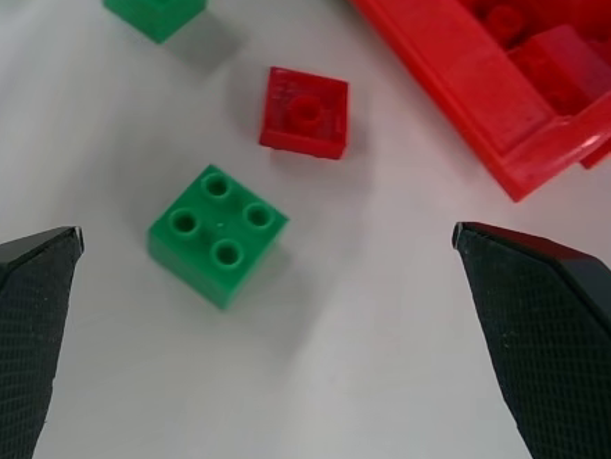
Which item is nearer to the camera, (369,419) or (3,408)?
(3,408)

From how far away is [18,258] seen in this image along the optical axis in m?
0.07

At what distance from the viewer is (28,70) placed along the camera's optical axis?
20.1 centimetres

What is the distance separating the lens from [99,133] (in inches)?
7.77

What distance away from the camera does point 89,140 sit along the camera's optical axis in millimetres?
195

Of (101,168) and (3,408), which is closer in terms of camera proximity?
(3,408)

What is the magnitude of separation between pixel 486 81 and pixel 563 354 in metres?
0.15

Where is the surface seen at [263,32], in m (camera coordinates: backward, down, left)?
(-0.235, -0.087, 0.018)

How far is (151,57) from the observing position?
217mm

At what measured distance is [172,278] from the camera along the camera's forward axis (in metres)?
0.18

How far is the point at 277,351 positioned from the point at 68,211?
8.5 centimetres

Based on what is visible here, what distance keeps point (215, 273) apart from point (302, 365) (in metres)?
0.04

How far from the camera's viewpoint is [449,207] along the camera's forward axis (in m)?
0.22

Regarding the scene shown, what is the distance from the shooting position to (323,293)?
0.19 metres

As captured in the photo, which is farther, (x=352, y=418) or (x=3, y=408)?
(x=352, y=418)

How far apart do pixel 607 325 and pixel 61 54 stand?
0.21 m

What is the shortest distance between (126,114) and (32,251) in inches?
5.32

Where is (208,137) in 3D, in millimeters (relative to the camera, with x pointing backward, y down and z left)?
(-206, -35, 37)

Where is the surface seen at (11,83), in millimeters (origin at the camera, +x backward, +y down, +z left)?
(-197, -56, 113)

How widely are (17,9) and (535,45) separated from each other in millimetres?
205

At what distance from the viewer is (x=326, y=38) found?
24.1 centimetres
